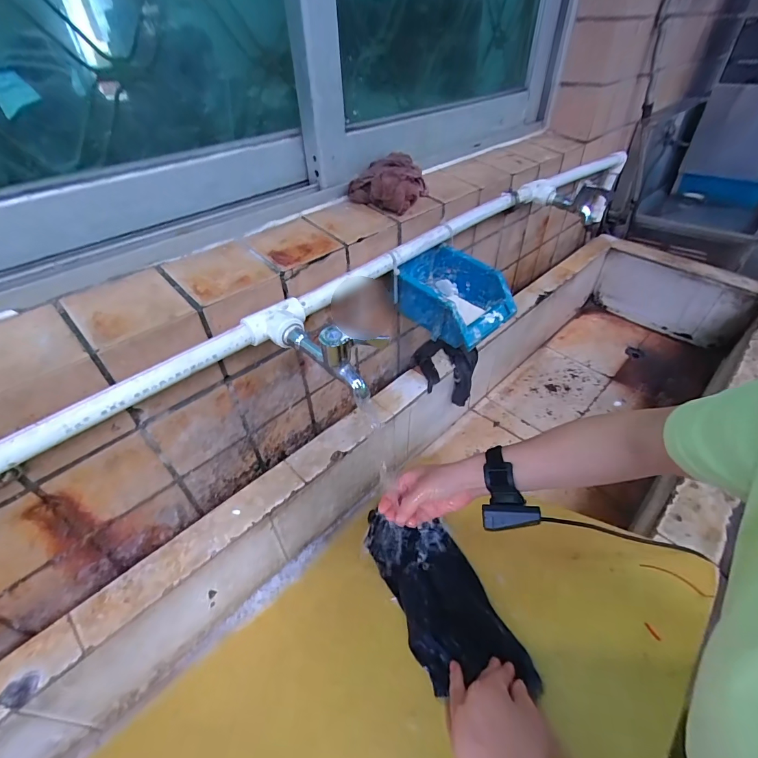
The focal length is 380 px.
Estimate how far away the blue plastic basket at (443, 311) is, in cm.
60.0
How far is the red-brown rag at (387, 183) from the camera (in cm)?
59.9
